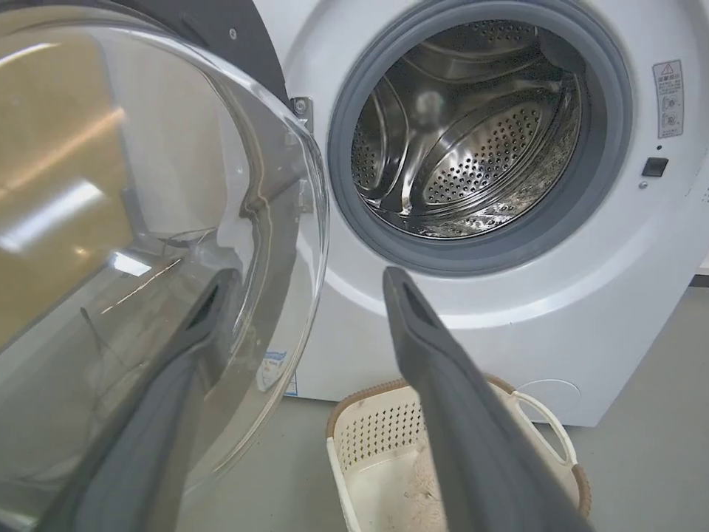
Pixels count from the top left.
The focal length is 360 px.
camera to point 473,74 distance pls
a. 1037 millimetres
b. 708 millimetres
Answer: b. 708 millimetres
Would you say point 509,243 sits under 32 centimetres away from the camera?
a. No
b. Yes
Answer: a. No
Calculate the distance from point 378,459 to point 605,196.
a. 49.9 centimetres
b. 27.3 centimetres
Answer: a. 49.9 centimetres
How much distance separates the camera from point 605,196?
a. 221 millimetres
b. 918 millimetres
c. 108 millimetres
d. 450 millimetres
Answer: d. 450 millimetres
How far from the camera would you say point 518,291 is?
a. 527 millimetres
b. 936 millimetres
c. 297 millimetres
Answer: a. 527 millimetres
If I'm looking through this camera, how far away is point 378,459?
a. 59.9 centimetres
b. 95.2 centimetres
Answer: a. 59.9 centimetres
